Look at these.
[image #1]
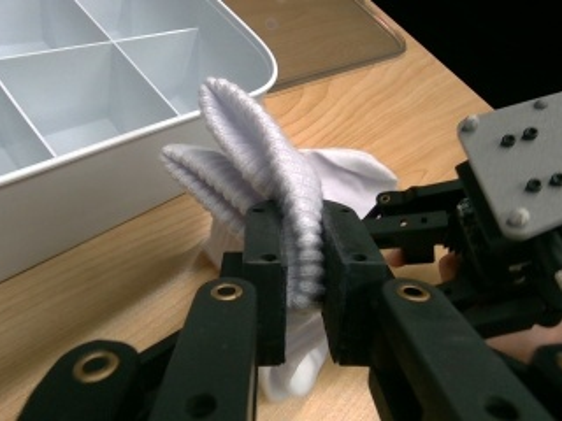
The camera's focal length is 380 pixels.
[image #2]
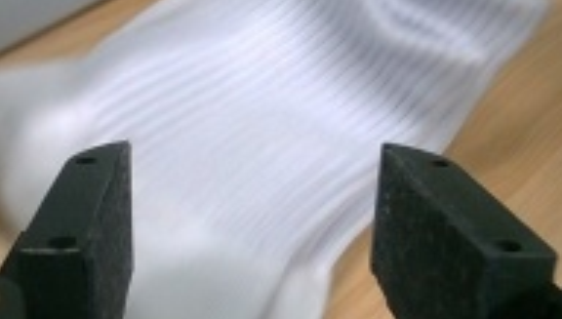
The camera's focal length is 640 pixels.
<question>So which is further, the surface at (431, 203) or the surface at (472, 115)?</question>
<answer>The surface at (472, 115)</answer>
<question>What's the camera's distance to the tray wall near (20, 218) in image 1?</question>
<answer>~19.5 centimetres</answer>
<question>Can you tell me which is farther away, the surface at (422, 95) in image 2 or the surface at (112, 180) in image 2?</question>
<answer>The surface at (422, 95) in image 2</answer>
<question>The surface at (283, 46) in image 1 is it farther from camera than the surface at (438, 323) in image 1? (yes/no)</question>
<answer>Yes</answer>
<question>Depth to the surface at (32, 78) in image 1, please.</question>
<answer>~25.5 centimetres</answer>
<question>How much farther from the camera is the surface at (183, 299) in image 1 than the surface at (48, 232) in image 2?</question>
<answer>19.6 centimetres</answer>
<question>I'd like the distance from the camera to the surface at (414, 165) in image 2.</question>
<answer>~10.8 centimetres</answer>
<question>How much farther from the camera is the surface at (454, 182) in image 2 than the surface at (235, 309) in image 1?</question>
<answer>2.9 centimetres</answer>
